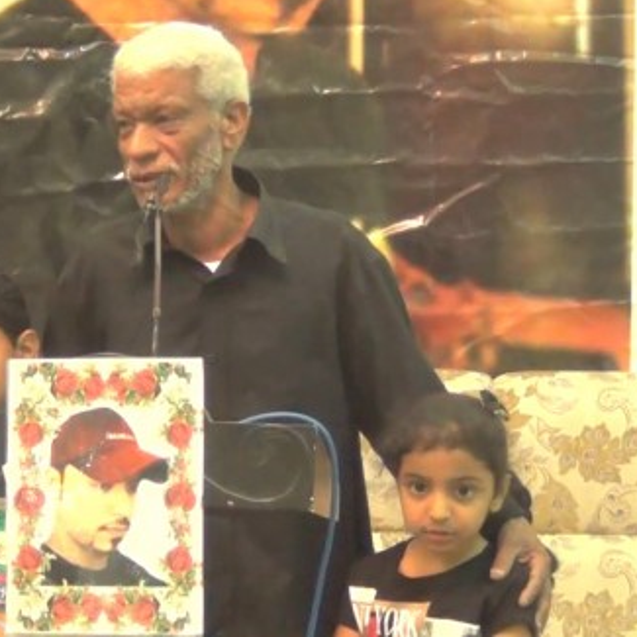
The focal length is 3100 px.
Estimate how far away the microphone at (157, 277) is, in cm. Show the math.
Edges: (160, 178), (152, 355)
Real span across the line of sight ≈ 21.6 cm
Span in pixels = √((160 - 152)² + (355 - 178)²) = 177 px
Distance = focal length × real span / span in pixels = 3100 × 21.6 / 177 = 378.3 cm
